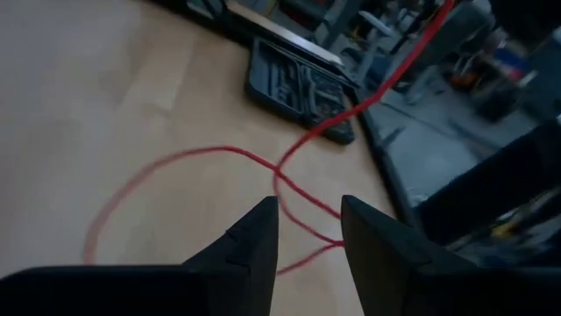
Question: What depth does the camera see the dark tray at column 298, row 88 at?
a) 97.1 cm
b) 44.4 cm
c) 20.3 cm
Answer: b

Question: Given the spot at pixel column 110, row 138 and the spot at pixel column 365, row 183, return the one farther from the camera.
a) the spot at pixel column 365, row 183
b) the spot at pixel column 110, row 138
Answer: a

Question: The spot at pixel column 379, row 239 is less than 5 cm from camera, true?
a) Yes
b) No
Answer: b

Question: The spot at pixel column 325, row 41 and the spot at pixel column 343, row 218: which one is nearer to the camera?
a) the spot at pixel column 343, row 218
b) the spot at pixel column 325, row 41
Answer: a

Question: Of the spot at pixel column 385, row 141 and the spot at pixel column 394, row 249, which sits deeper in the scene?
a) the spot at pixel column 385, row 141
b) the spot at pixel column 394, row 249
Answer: a

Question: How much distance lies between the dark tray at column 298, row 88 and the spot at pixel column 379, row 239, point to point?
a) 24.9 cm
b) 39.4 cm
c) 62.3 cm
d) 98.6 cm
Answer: b

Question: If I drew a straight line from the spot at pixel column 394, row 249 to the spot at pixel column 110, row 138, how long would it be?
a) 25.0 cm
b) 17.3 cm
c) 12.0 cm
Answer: a

